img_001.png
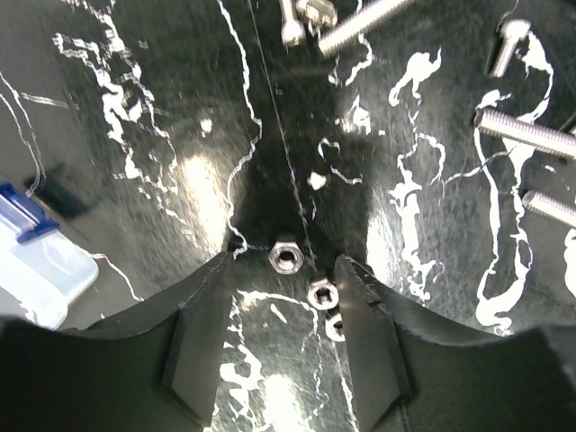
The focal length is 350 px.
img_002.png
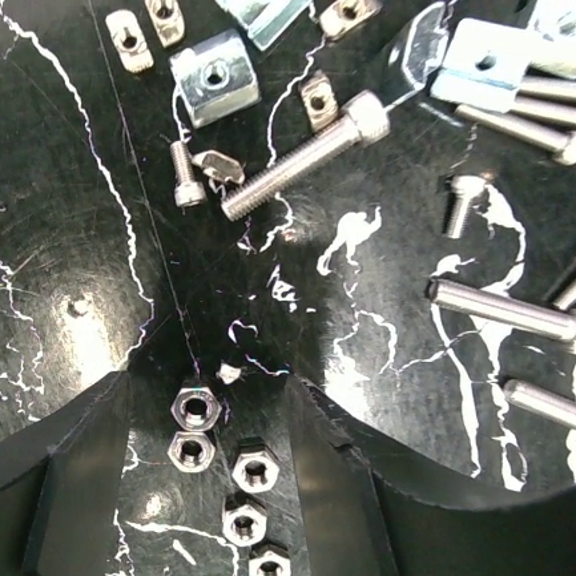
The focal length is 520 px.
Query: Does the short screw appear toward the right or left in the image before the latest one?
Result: right
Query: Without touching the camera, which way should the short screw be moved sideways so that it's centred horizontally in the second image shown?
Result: right
